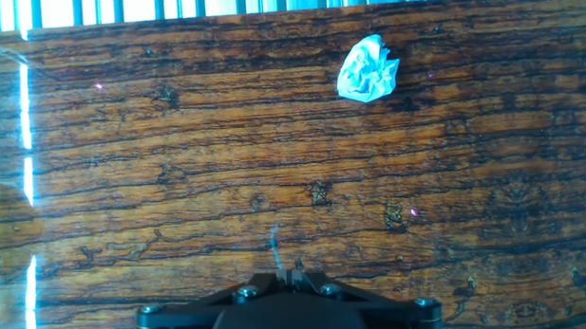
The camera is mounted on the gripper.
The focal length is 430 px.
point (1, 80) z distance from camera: 42cm
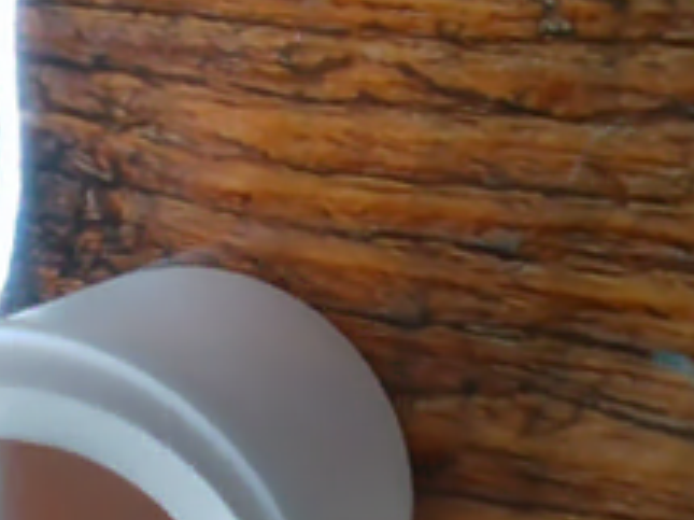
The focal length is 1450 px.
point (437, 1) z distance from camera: 39cm
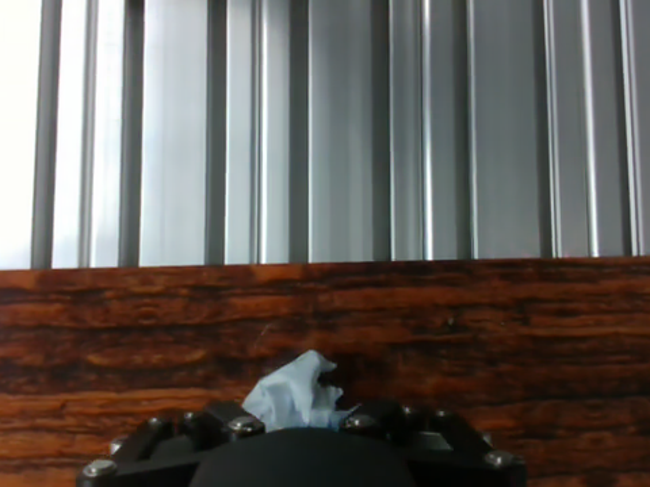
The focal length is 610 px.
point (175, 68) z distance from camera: 30cm
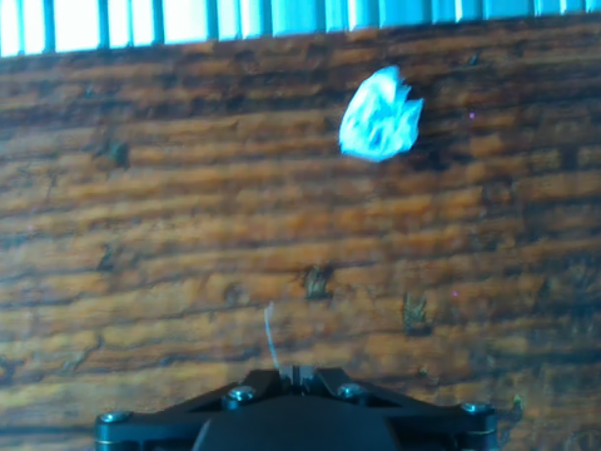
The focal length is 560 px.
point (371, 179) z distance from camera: 42cm
